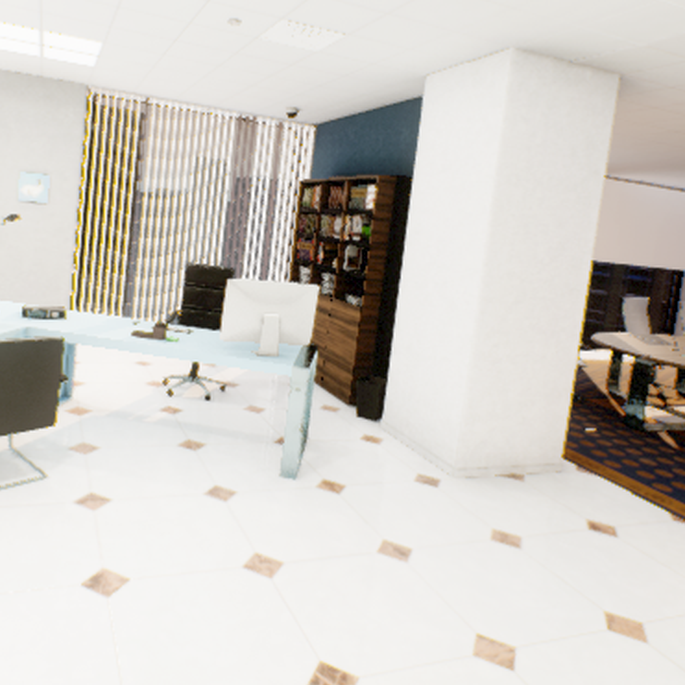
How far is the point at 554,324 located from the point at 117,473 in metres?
3.27

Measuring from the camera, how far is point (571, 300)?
4.69 meters

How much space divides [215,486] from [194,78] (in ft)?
13.0

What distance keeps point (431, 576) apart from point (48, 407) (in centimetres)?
226

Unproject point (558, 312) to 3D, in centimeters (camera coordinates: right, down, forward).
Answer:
(156, -25, 465)

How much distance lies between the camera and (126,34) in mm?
4163

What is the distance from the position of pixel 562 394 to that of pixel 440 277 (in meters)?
1.27

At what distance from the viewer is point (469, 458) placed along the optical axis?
456 cm

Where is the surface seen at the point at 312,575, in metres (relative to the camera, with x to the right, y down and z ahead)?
(-0.17, 1.10, 3.02)

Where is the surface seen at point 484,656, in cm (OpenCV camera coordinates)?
(55, 125, 270)

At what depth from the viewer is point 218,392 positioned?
5.63 meters

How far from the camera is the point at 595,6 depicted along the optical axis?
320cm

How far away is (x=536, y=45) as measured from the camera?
3884mm

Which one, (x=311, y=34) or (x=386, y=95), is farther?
(x=386, y=95)

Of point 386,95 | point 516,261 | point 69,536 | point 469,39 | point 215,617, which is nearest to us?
point 215,617

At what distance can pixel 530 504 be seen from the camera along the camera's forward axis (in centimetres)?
428

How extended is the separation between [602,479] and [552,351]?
3.51ft

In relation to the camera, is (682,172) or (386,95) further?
(682,172)

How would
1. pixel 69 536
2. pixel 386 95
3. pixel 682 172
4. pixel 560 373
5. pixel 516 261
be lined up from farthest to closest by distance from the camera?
pixel 682 172 > pixel 386 95 > pixel 560 373 > pixel 516 261 > pixel 69 536

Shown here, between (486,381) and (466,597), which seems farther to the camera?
(486,381)

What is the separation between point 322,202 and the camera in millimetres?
6463

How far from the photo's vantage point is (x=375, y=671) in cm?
249

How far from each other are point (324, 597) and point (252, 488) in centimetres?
108
